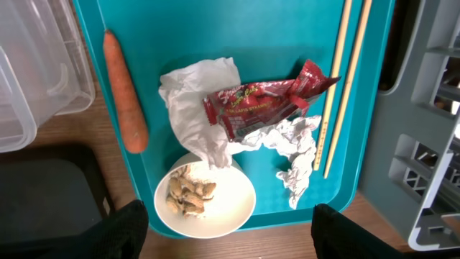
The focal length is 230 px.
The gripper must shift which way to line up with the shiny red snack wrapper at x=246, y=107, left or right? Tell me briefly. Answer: Right, no doubt.
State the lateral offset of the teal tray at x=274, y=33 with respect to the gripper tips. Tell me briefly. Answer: About 4.5 cm right, I think.
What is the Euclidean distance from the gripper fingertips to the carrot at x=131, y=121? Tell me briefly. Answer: About 18.8 cm.
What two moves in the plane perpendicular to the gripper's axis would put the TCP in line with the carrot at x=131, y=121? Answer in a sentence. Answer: Move the gripper 10.4 cm left and 2.8 cm down.
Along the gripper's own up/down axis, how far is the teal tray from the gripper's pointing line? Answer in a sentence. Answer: It's 5.6 cm up.
